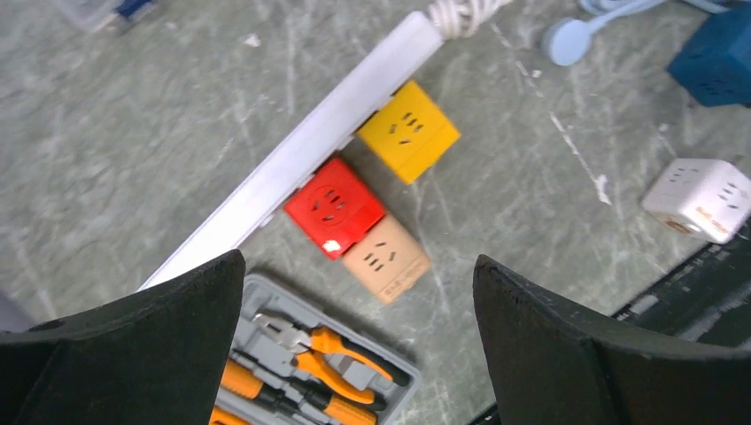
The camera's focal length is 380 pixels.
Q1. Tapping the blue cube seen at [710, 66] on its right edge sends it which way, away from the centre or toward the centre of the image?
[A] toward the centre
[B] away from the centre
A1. A

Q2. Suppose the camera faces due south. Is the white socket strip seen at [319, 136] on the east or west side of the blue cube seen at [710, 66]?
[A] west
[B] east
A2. B

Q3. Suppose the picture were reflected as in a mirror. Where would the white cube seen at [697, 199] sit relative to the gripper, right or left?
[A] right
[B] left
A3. B

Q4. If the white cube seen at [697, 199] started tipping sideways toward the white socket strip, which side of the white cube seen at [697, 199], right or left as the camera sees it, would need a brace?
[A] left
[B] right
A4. A

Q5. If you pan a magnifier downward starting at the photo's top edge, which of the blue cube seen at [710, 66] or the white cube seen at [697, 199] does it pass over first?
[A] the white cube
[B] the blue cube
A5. B

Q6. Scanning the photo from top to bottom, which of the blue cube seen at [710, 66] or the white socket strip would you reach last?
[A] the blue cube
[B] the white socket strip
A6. B

